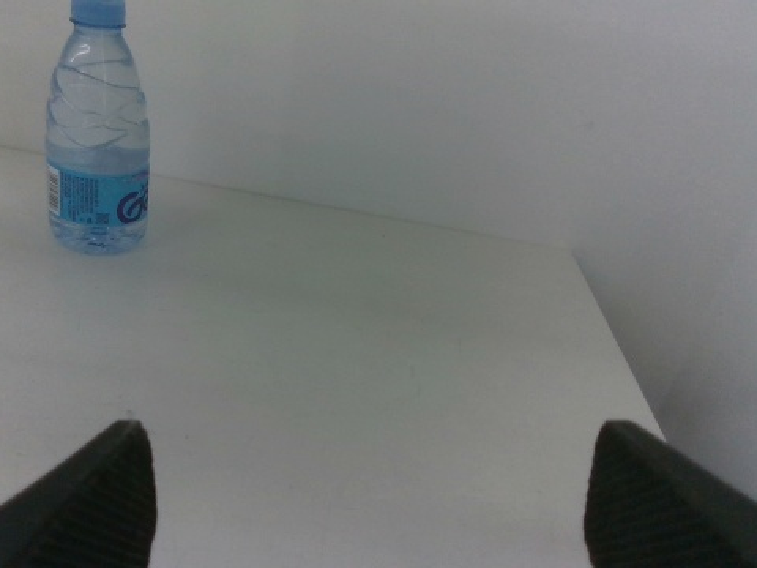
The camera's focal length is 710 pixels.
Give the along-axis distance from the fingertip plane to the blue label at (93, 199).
About 14.6 inches, forward only.
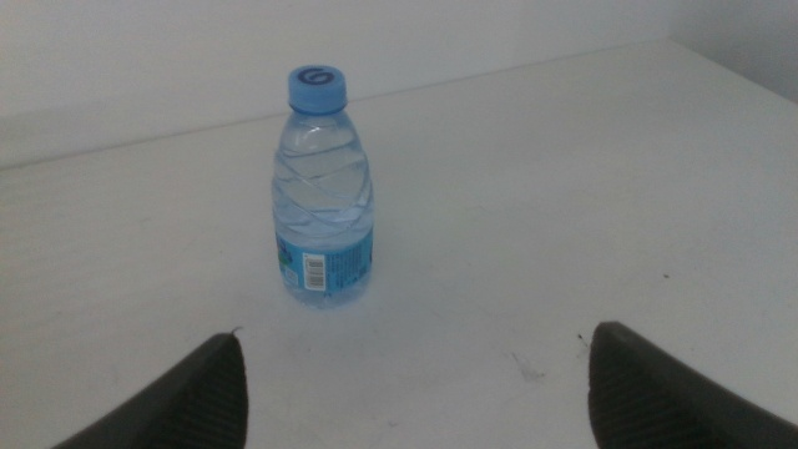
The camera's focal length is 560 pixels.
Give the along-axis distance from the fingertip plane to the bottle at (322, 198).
About 8.6 inches, forward only.
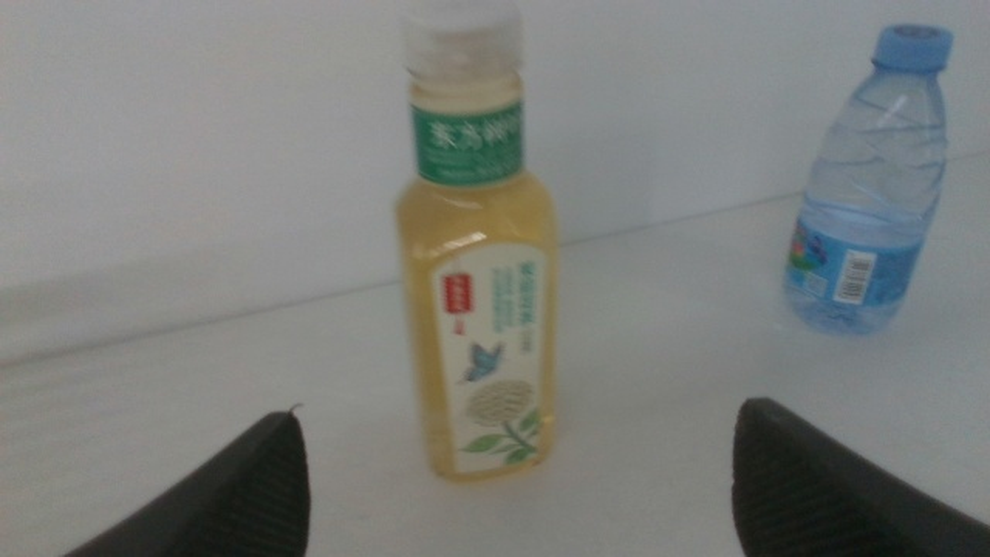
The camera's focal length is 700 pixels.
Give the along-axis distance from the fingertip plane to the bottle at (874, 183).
About 9.6 inches, forward only.
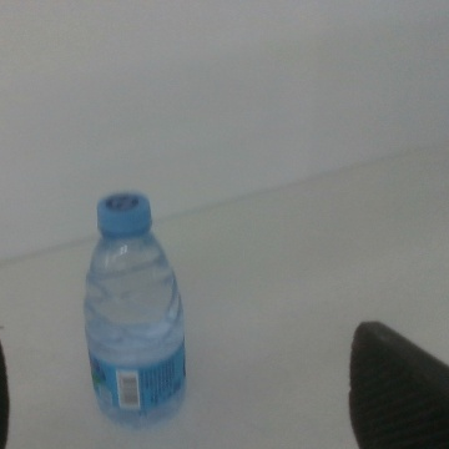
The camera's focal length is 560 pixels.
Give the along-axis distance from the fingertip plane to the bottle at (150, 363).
About 8.3 inches, forward only.
